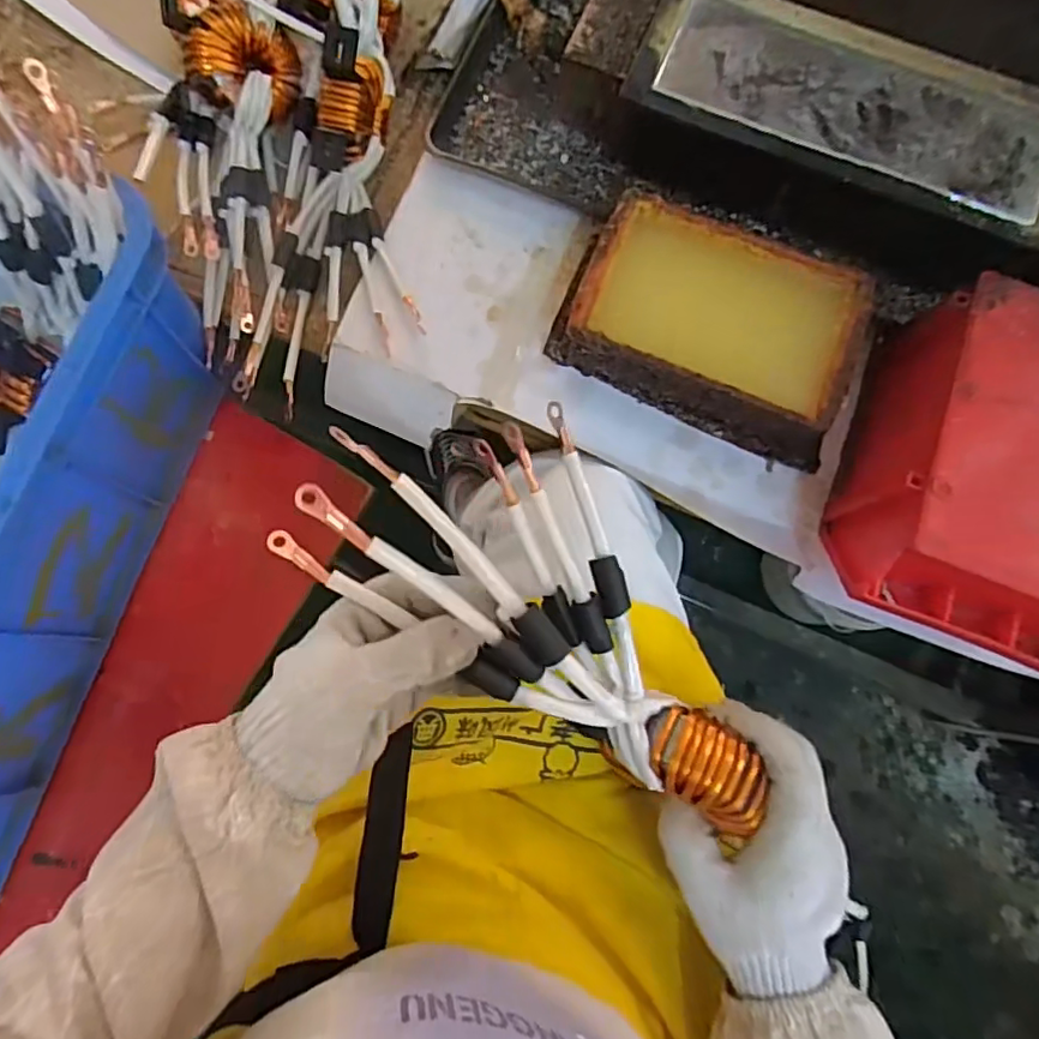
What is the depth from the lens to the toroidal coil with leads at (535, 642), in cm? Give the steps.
Edge pixels: (294, 493), (767, 808)
Real size parallel to the image plane ≈ 29.2 cm
Apparent size = sqrt((767 - 294)^2 + (808 - 493)^2) = 568 px
Focal length ≈ 680 px
Distance from the camera = focal length * real size / apparent size = 680 * 29.2 / 568 = 35.0 cm
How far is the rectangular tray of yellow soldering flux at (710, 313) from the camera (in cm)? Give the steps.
Edge pixels: (577, 269), (851, 385)
Real size parallel to the image plane ≈ 22.8 cm
Apparent size = sqrt((851 - 577)^2 + (385 - 269)^2) = 298 px
Distance from the camera = focal length * real size / apparent size = 680 * 22.8 / 298 = 52.0 cm
